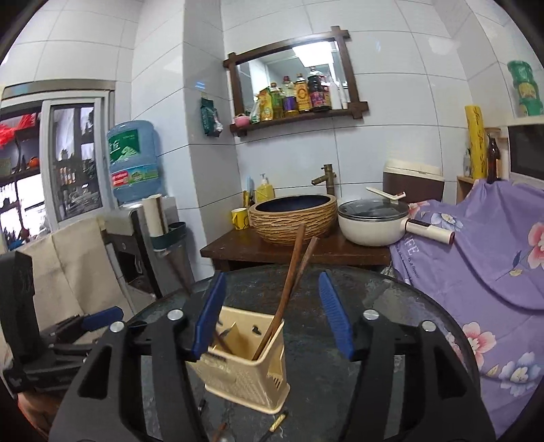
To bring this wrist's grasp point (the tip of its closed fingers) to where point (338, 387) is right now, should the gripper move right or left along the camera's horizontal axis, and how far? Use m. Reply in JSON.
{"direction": "right", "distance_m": 0.102}

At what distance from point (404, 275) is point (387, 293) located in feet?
0.60

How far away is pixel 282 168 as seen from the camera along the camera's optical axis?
115.5 cm

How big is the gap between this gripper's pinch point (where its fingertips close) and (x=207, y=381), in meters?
0.26

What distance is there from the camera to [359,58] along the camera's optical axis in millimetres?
801

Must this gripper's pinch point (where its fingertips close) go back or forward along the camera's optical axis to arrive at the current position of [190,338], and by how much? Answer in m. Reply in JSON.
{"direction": "back", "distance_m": 0.061}

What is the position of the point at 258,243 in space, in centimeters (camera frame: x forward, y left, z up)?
(90.8, 5.8, -10.3)

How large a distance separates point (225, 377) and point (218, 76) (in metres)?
1.37

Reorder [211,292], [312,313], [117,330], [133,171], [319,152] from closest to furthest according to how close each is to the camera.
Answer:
[117,330]
[211,292]
[312,313]
[133,171]
[319,152]

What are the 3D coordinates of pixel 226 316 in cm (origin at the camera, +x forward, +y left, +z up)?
(25.3, 6.0, -12.9)

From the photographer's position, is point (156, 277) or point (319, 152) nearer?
point (156, 277)

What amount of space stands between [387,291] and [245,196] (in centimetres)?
94.0

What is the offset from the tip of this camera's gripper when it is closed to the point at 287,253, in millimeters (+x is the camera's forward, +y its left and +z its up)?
(636, -56, -87)

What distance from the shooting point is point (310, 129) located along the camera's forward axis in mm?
1033

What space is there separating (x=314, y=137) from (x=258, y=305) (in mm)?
889

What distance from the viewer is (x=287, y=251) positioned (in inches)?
30.41

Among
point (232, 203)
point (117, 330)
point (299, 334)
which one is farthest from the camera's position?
point (232, 203)

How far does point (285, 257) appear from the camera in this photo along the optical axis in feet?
2.46

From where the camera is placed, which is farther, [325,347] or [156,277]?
[156,277]

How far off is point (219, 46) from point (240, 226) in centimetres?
119.5

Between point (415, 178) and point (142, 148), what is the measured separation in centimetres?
120.0

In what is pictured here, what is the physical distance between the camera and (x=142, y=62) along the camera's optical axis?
837 millimetres

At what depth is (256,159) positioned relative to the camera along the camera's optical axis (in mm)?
1197

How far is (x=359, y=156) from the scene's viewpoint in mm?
979

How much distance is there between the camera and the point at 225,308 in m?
0.25

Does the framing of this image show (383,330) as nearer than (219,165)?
Yes

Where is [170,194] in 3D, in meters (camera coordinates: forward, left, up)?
(0.986, 0.519, 0.131)
